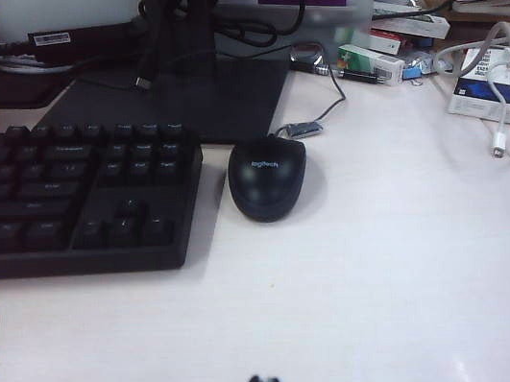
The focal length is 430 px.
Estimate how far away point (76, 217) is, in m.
0.29
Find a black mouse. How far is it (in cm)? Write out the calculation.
Position in the image: (265, 166)
Endpoints: (228, 170), (300, 185)
Size in the image = sqrt((300 - 228)**2 + (185 - 170)**2) = 74 px
Physical size ~ 5.7 cm
Depth = focal length * physical size / size in the image = 430 * 5.7 / 74 = 33.1 cm
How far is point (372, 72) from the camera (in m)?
0.56
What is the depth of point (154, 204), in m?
0.30
